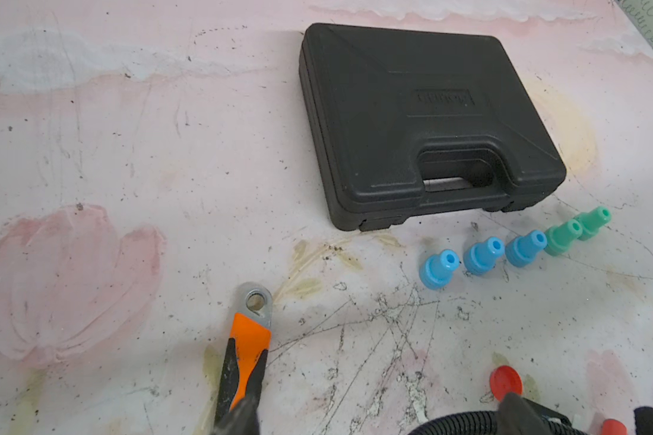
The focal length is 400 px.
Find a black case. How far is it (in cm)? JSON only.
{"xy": [420, 108], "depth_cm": 36.6}
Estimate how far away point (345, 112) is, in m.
0.338
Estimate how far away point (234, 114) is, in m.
0.379
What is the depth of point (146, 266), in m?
0.294
